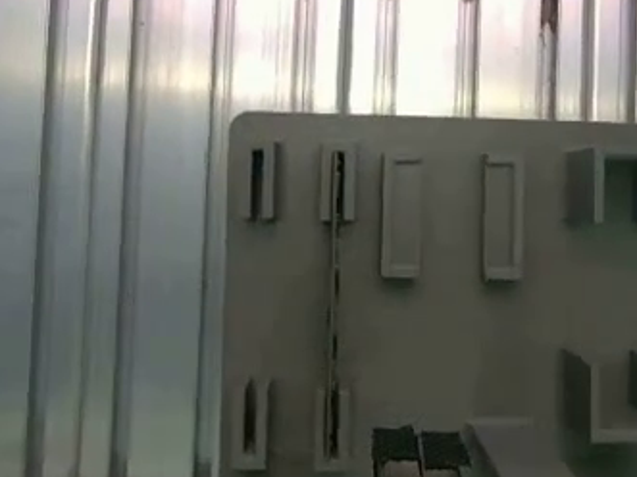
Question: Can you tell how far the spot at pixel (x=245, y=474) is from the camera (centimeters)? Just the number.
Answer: 36.7

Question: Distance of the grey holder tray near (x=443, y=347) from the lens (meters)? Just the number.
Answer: 0.360

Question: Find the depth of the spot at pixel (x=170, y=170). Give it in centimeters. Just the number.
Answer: 36.9

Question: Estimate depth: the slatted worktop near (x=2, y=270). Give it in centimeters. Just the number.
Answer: 37.3

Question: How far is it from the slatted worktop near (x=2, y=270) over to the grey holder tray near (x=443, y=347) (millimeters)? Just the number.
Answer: 212

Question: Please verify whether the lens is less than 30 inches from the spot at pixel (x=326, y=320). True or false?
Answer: True

